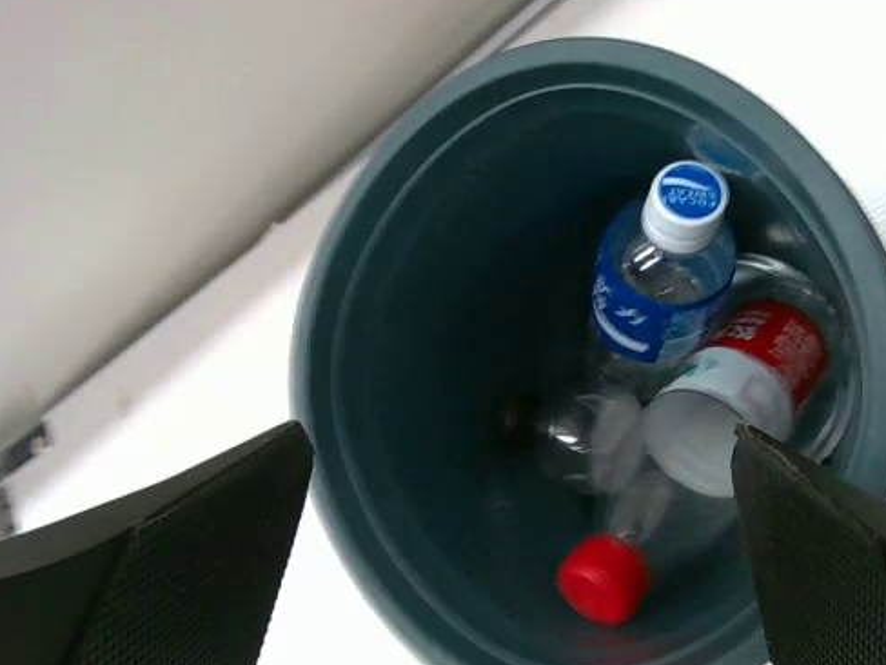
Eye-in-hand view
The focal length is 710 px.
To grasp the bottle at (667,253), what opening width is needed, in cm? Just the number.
6.1

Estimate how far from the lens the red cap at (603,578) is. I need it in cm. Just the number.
27.4

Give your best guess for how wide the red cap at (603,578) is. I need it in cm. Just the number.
3.3

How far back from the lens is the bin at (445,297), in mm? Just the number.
338

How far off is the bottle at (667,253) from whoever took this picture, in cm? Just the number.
29.9

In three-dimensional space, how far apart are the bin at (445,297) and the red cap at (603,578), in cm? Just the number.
14.9

